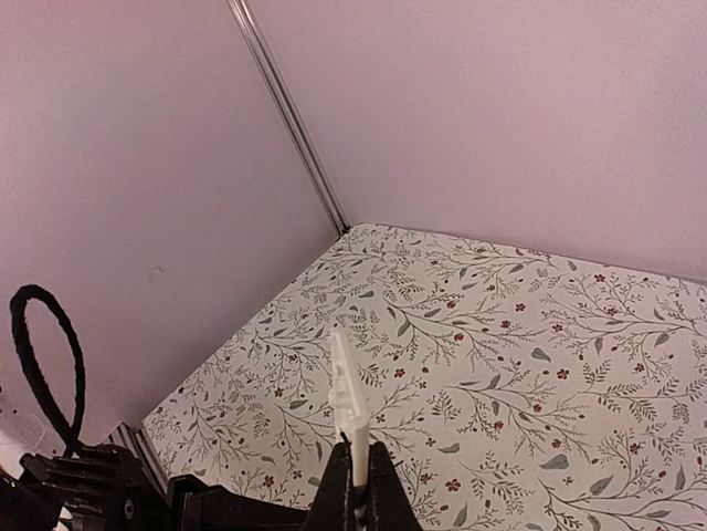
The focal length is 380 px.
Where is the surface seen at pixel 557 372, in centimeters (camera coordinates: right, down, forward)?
(26.6, 14.3, 43.3)

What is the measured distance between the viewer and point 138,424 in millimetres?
688

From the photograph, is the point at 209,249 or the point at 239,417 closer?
the point at 239,417

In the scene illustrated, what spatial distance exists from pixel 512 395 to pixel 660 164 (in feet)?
1.25

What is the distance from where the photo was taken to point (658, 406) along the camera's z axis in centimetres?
32.6

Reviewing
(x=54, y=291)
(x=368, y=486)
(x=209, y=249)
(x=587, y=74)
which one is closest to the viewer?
(x=368, y=486)

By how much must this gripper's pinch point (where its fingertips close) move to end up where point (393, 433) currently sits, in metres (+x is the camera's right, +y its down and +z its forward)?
(0.050, 0.172, 0.370)

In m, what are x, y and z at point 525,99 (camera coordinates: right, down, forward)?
(0.251, -0.241, 0.482)

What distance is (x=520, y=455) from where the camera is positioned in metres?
0.37

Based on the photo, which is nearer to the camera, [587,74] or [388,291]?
[587,74]

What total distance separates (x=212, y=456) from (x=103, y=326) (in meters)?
0.34

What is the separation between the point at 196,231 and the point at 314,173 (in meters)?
0.33

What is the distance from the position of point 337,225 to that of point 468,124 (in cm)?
50.3

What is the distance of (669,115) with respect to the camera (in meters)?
0.34

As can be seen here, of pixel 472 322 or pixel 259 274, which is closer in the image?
pixel 472 322

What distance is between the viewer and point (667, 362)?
0.36 meters

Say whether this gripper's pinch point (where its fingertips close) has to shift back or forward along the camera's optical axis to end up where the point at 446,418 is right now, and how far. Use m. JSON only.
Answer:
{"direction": "forward", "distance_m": 0.358}

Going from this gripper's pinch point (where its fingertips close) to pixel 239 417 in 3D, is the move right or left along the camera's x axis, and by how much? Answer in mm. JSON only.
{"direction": "left", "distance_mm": 197}

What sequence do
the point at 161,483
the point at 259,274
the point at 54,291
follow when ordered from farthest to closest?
the point at 259,274, the point at 54,291, the point at 161,483

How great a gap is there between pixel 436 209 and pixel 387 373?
36.6 centimetres

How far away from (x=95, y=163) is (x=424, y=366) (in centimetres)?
67.6

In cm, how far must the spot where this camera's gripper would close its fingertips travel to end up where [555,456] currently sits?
38.0

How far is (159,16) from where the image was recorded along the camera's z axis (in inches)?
23.02

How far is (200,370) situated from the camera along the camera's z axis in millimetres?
721

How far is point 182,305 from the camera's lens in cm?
74.3

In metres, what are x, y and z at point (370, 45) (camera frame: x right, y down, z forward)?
(0.028, -0.384, 0.594)

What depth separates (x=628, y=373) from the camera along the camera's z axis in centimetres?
38.0
